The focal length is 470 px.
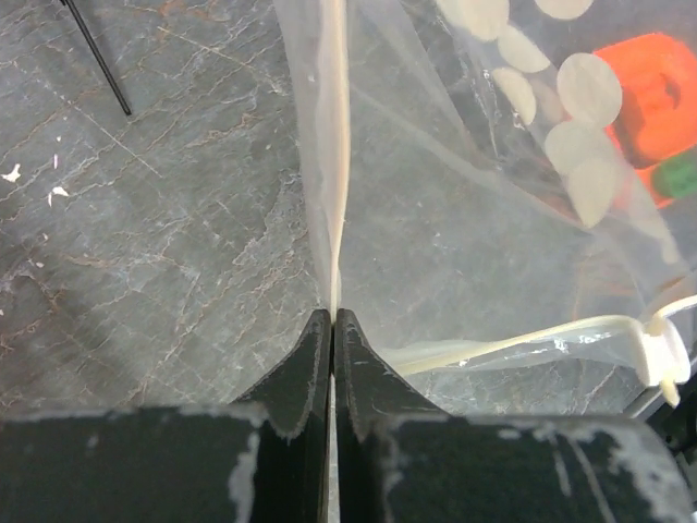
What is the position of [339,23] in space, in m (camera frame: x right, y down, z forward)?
(-0.007, -0.163, 0.321)

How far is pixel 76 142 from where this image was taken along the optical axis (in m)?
0.265

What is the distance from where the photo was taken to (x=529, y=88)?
35.6 cm

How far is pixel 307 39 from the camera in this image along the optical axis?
0.313 m

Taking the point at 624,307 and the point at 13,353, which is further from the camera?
the point at 624,307

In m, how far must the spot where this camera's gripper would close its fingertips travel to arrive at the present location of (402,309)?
0.173

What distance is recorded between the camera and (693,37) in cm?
42.1

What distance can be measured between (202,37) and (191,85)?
0.107 ft

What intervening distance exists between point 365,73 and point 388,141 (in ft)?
0.160

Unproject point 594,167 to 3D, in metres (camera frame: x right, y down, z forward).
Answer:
(0.191, -0.074, 0.369)

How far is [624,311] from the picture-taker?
0.372 metres

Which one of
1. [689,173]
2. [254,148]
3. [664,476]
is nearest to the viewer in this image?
[664,476]

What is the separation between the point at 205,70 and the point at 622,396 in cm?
38.2

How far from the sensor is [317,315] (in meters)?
0.136

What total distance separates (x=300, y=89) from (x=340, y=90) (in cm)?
2.8

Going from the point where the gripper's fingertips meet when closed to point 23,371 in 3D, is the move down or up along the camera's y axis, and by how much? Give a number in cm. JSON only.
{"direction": "down", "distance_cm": 4.0}

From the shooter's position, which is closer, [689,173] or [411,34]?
[411,34]

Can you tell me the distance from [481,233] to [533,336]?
3.31 inches

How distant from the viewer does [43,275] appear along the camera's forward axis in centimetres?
25.4

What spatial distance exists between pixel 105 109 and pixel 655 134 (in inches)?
16.25

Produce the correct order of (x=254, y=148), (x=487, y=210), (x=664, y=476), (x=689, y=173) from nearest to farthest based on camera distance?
(x=664, y=476) < (x=254, y=148) < (x=487, y=210) < (x=689, y=173)

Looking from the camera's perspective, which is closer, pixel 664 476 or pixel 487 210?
pixel 664 476

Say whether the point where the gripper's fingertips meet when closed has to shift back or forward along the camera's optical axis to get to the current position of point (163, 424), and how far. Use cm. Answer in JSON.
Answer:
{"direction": "back", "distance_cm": 11.6}

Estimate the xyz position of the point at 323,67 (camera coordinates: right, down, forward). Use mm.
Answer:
(-17, -130, 315)

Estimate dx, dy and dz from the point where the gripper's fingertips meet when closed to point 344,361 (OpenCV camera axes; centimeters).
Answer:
(0.4, 0.2, -4.9)

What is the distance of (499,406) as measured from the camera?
0.331 meters

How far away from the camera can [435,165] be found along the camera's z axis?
33.2 cm
